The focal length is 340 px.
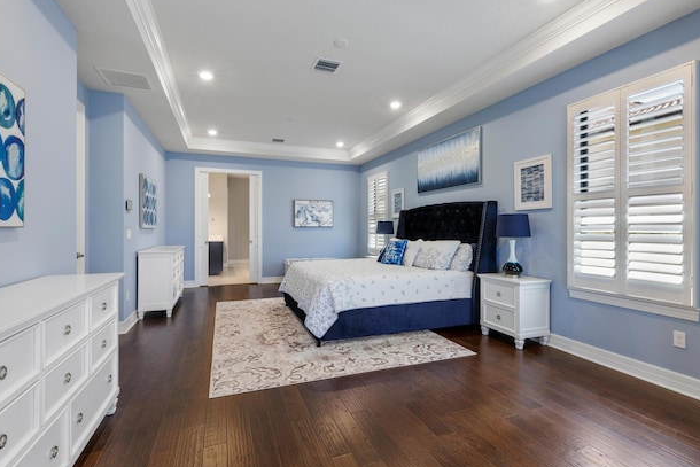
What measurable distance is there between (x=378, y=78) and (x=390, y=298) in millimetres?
2547

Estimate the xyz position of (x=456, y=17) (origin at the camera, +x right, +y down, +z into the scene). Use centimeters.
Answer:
(89, -182, 282)

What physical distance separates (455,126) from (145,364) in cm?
467

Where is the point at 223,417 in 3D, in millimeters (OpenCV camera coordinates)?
(-798, 1155, 2148)

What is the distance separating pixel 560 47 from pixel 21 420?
4.11 metres

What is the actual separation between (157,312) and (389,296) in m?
3.37

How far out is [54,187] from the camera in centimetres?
229

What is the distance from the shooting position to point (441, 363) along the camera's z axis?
3012mm

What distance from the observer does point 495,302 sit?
3636 mm

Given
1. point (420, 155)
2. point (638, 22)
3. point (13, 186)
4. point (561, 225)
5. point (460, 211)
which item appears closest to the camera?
point (13, 186)

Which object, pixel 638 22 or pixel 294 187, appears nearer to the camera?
pixel 638 22

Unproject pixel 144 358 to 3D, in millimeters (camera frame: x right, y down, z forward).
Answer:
(-1873, 1135, 3105)

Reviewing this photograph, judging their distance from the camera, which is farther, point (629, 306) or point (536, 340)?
point (536, 340)

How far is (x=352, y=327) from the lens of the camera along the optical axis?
3456mm

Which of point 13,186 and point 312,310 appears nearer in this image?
point 13,186

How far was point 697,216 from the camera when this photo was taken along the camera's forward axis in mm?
2341

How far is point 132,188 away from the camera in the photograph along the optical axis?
4.20 metres

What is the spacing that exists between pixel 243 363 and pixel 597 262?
10.7ft

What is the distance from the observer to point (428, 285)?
149 inches

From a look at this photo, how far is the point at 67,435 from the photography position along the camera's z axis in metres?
1.54

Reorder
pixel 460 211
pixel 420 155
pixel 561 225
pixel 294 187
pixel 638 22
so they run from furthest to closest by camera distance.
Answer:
pixel 294 187
pixel 420 155
pixel 460 211
pixel 561 225
pixel 638 22

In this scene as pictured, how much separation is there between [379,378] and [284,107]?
152 inches

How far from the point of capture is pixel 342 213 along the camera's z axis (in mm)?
8007
